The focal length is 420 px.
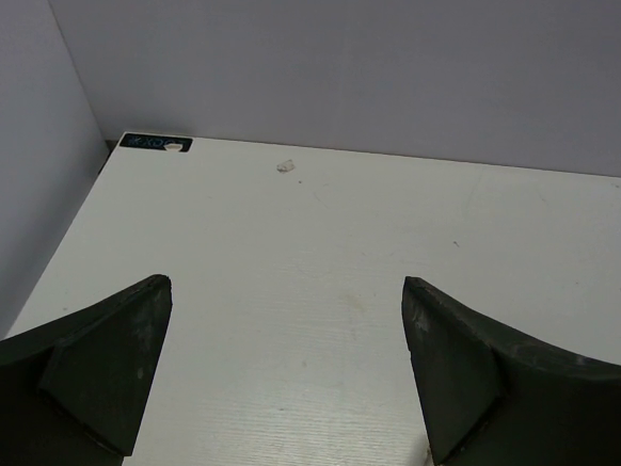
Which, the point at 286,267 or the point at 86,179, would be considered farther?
the point at 86,179

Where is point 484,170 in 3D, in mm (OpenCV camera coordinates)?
(269, -97, 653)

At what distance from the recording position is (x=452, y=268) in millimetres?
528

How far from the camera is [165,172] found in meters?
0.612

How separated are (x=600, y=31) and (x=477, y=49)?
0.449 ft

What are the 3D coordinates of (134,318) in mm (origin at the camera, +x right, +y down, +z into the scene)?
(-51, 25, 119)

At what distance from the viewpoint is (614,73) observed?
54.2 cm

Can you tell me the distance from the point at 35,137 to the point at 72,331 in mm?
538

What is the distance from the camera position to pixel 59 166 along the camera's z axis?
0.572 meters

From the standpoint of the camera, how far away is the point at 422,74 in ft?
1.843

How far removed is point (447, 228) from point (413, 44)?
0.794ft

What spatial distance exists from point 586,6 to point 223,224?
50.2cm

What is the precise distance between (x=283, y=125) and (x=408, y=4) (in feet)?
0.777

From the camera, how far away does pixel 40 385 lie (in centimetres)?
7.7

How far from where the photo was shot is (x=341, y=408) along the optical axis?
40.8 centimetres

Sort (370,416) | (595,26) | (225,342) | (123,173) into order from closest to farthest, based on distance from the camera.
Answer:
1. (370,416)
2. (225,342)
3. (595,26)
4. (123,173)

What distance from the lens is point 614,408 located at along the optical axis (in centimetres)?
4.8

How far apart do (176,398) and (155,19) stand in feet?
1.512

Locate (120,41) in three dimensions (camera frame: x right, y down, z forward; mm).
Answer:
(-257, -259, 557)

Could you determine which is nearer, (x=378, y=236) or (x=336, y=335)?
(x=336, y=335)

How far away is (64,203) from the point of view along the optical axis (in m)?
0.589

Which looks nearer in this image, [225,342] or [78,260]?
[225,342]

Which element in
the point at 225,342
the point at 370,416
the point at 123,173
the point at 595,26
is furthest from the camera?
the point at 123,173
